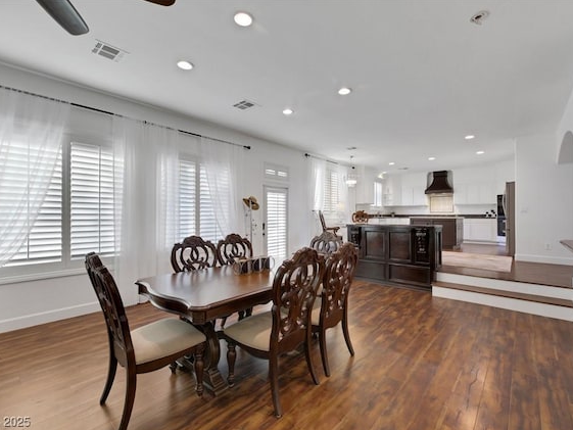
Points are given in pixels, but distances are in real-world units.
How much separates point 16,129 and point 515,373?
5413 millimetres

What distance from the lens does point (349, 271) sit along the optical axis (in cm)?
242

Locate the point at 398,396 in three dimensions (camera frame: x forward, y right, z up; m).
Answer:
(1.93, 0.81, -1.30)

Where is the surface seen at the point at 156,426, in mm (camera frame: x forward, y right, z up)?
(1729, -791, -1298)

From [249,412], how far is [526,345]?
275 centimetres

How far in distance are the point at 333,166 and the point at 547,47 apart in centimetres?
544

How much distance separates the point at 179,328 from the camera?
204cm

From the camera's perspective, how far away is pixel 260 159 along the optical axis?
5.86m

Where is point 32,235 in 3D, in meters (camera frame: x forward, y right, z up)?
(3.29, -2.89, -0.23)

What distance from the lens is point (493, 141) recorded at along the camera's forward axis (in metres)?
5.86

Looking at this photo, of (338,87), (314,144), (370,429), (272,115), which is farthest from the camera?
(314,144)

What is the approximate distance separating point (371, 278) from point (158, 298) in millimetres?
4149

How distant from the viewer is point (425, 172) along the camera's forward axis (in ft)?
33.3

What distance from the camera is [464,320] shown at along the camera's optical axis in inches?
130

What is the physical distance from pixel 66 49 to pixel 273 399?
3.62 meters

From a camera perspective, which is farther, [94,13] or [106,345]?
[106,345]

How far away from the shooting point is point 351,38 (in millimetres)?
2460

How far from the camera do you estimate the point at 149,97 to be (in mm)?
3886

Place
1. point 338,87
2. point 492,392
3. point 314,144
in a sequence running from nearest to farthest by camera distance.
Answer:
point 492,392, point 338,87, point 314,144

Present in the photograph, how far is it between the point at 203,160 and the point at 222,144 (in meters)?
0.49

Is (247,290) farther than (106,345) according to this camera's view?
No

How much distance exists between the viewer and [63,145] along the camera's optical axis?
3.52m

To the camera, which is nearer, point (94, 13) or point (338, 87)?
point (94, 13)
